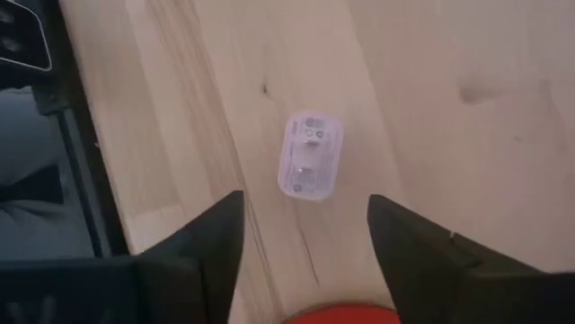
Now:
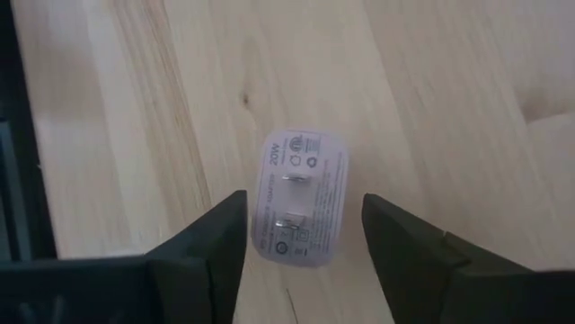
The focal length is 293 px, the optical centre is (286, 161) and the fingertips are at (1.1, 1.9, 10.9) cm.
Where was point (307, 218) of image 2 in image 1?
[315, 168]
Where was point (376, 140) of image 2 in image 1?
[360, 118]
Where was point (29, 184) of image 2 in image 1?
[92, 160]
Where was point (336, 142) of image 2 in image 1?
[335, 122]
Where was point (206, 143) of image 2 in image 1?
[235, 125]
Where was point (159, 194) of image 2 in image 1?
[201, 166]
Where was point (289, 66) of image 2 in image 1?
[297, 63]
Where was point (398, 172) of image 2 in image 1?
[376, 140]
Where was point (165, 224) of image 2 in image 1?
[207, 189]
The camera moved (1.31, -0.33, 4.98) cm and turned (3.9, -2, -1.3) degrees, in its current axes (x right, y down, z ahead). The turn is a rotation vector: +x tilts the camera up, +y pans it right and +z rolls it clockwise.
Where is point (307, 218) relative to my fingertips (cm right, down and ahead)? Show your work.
Match in image 1: (315, 168)
Lens distortion: small
With the camera's turn undone = (315, 168) rotated by (-3.9, 2, 1.3) degrees = (325, 189)
Parallax in y = 189 - 218 = -29 px
Pixels from centre = 189 - 161 = 28 px
Depth = (focal length * move down - pixels from centre * move ahead) / parallax = (293 * (-0.33) - 28 * 4.98) / (-29) = (-96.69 - 139.44) / (-29) = -236.13 / (-29) = 8.1 cm
Right of the camera = (x - centre x) * depth / focal length = (307 - 286) * 8.1 / 293 = 0.6 cm
Down from the camera = (y - centre y) * depth / focal length = (218 - 161) * 8.1 / 293 = 1.6 cm
From the fingertips = (right, down, depth) - fingertips = (0.6, 1.6, 8.1) - (1.1, 1.9, 10.9) = (-0.5, -0.3, -2.8) cm
Between the fingers? maybe
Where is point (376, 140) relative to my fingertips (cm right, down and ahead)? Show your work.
Match in image 1: (360, 118)
Lens distortion: small
With the camera's turn undone = (360, 118) rotated by (-3.9, 2, 1.3) degrees = (371, 140)
Parallax in x = 371 - 376 = -5 px, too small to triangulate
Depth by eye ~ 13.1 cm
Right of the camera = (x - centre x) * depth / focal length = (376 - 286) * 13.1 / 293 = 4.0 cm
Down from the camera = (y - centre y) * depth / focal length = (140 - 161) * 13.1 / 293 = -0.9 cm
From the fingertips = (right, down, depth) - fingertips = (4.0, -0.9, 13.1) - (1.1, 1.9, 10.9) = (2.9, -2.8, 2.2) cm
Between the fingers? no
